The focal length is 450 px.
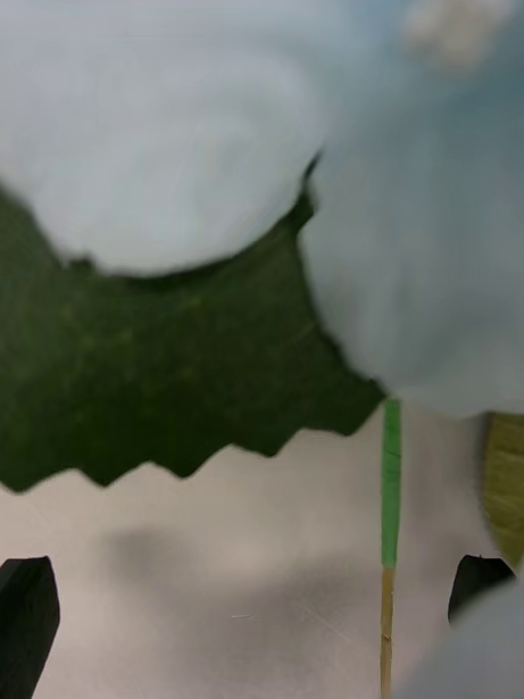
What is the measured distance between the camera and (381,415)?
0.415ft

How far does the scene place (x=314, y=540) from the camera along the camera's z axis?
13.2 cm

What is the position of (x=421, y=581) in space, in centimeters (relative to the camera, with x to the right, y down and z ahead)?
(4.9, 7.1, 13.5)

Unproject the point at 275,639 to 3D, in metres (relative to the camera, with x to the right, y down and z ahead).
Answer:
(0.004, 0.090, 0.137)

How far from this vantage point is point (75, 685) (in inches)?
5.41

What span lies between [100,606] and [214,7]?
170 millimetres

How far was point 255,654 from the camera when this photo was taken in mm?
138

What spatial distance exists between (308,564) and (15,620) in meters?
0.08

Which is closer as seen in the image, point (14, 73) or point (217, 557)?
point (14, 73)

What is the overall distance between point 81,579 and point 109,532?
0.02 meters

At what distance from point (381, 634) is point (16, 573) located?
0.11 meters

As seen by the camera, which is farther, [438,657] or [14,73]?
[438,657]

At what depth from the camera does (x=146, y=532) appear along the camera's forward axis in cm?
13.0

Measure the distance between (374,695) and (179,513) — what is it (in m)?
0.09

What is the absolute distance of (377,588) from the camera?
5.33 inches

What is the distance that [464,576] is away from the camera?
0.10 m

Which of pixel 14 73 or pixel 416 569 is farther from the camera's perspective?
pixel 416 569

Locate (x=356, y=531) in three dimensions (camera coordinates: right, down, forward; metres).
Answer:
(0.028, 0.054, 0.132)

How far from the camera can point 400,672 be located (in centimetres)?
14.0

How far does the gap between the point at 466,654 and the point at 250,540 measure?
0.249ft

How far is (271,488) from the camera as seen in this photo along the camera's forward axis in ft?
0.42
